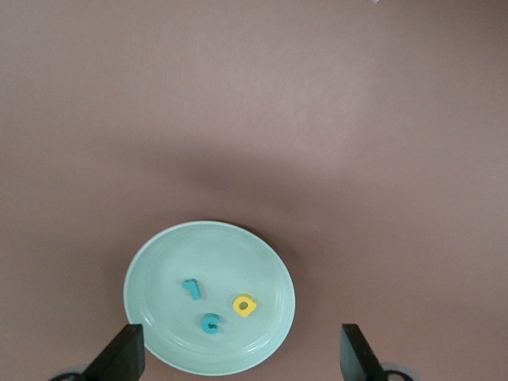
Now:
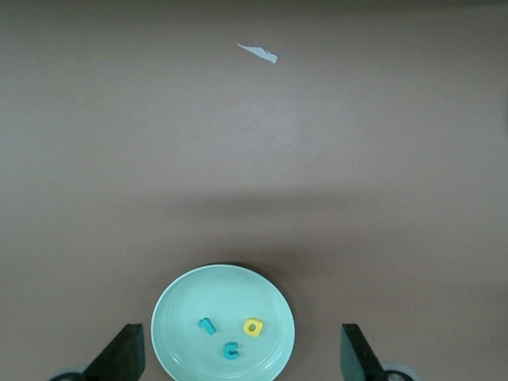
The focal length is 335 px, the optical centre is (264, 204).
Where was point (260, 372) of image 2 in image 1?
[238, 355]
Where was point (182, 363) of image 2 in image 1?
[152, 322]
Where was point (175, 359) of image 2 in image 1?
[145, 316]
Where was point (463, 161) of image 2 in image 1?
out of view
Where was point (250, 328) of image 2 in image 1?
[241, 306]
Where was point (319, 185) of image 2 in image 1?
[373, 166]
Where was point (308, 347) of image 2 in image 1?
[298, 342]
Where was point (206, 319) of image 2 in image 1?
[193, 280]
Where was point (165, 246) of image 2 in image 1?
[169, 184]
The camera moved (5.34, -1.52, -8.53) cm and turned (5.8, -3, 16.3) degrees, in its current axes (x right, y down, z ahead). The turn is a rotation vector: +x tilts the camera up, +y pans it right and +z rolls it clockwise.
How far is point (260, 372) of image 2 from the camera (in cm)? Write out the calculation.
In image 1: (238, 355)
Lens distortion: small
With the camera's turn undone = (238, 355) rotated by (-5.8, 3, -16.3) degrees = (305, 396)
Disparity in x = 305 − 260 = 45 px
Pixels from centre = 305 − 264 = 41 px
Depth = (focal length × move right − pixels from centre × move ahead) / disparity = (335 × 5.34 − 41 × (-8.53)) / 45 = (1788.9 − (-349.73)) / 45 = 2138.63 / 45 = 47.5 cm
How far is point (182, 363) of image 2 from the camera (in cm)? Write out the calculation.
In image 1: (152, 322)
Lens distortion: small
With the camera's turn undone = (152, 322) rotated by (-5.8, 3, -16.3) degrees = (210, 385)
Disparity in x = 210 − 182 = 28 px
Pixels from centre = 210 − 264 = -54 px
Depth = (focal length × move right − pixels from centre × move ahead) / disparity = (335 × 5.34 − (-54) × (-8.53)) / 28 = (1788.9 − 460.62) / 28 = 1328.28 / 28 = 47.4 cm
